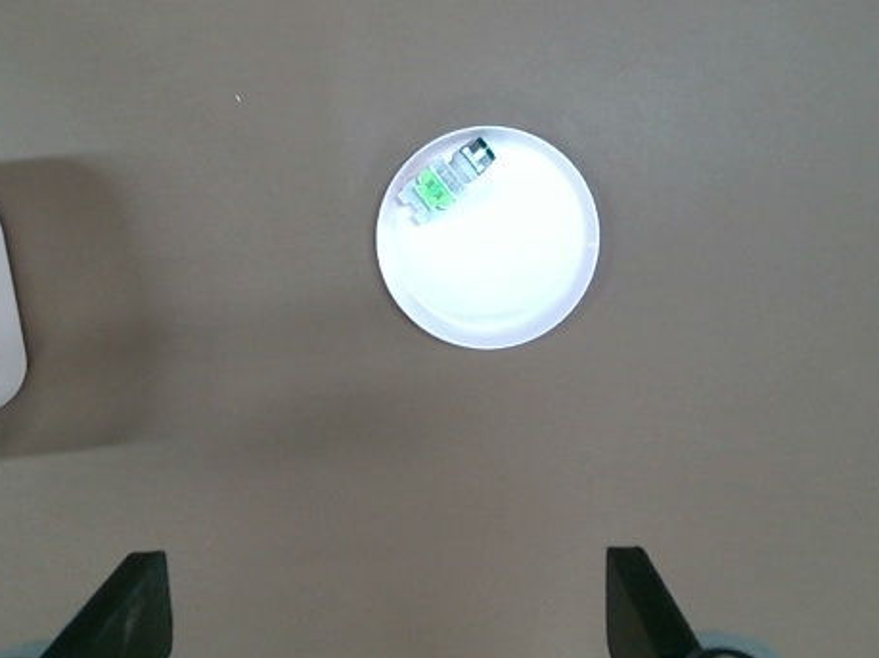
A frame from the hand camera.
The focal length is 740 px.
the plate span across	0.18 m.
